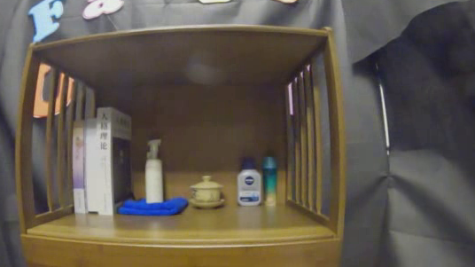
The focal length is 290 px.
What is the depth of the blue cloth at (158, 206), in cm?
67.1
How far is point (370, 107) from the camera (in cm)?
97.3
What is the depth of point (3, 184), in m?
1.002
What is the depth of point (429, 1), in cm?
46.1
